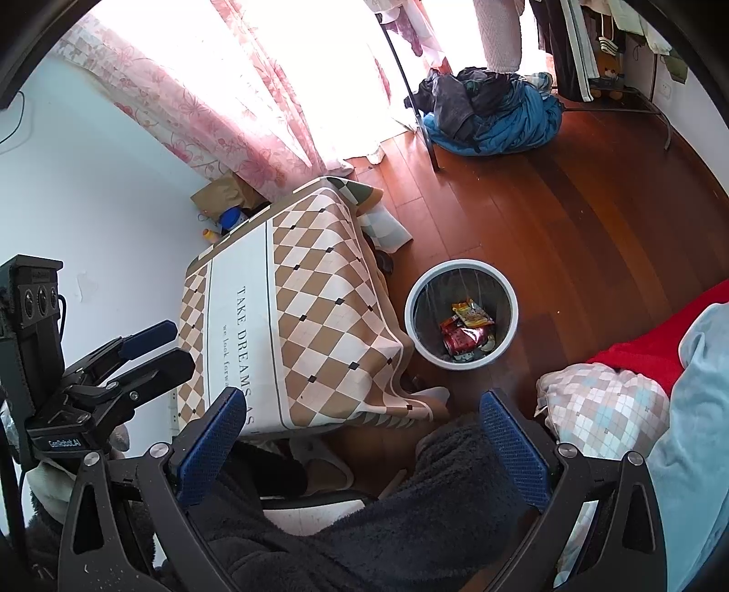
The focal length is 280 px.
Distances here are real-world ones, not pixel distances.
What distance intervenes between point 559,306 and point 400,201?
0.742m

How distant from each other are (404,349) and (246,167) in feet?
3.433

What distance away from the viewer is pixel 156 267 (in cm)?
100.5

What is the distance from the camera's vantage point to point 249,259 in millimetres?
676

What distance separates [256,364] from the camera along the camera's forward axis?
0.550m

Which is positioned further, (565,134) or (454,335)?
(565,134)

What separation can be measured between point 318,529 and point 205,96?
4.496 feet

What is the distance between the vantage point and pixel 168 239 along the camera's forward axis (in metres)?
1.101

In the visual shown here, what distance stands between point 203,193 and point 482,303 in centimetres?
142.6

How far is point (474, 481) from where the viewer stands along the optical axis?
0.881 feet

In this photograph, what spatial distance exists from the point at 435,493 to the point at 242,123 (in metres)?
1.288

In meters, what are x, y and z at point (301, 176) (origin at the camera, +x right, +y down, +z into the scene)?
(-0.286, -0.633, 1.214)

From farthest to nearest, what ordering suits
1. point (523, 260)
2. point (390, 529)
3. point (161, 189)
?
point (161, 189) → point (523, 260) → point (390, 529)

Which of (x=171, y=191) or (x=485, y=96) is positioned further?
(x=171, y=191)

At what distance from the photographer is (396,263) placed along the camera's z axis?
101.4 centimetres

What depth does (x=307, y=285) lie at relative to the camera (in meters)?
0.559

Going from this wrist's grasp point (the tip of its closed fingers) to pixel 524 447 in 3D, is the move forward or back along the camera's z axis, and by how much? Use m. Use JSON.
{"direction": "back", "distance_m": 0.056}

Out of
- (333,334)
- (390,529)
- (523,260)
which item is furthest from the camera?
(523,260)

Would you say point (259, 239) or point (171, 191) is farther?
point (171, 191)

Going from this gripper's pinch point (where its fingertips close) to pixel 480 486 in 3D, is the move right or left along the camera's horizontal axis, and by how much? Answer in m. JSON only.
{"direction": "right", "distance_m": 0.138}

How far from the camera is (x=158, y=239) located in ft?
3.413

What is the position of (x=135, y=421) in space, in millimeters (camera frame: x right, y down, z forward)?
(-820, 405, 710)

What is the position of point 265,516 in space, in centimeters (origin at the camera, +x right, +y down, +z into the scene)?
(-19.4, 41.7, 42.9)

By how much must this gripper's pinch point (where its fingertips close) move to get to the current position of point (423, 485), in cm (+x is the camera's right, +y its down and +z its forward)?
(8.0, 19.2, 17.9)

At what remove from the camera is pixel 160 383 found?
0.367 feet

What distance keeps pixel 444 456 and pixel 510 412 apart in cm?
31.2

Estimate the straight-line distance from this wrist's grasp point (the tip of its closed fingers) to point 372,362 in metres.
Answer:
0.350
